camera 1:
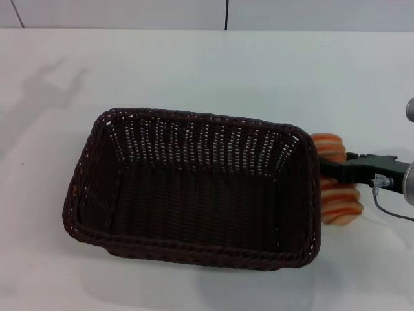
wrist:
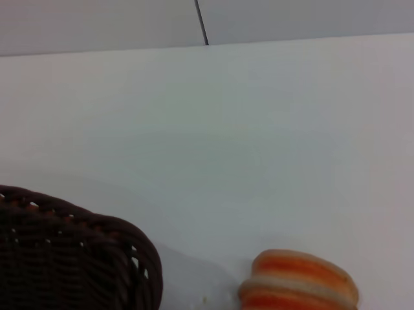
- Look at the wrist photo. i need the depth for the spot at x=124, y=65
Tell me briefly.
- Somewhere near 18.2 inches.
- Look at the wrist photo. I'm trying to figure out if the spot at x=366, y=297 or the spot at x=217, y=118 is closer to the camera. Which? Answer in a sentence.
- The spot at x=366, y=297 is in front.
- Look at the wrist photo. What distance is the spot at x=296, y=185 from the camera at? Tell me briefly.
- Estimated at 11.0 inches.
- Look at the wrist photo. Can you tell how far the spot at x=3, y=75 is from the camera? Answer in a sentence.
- I'd estimate 20.1 inches.
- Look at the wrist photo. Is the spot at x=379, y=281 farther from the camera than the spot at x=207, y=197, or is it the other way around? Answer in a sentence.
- I'd go with the spot at x=207, y=197.
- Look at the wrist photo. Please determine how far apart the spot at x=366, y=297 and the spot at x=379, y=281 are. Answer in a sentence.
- My estimate is 0.5 inches.
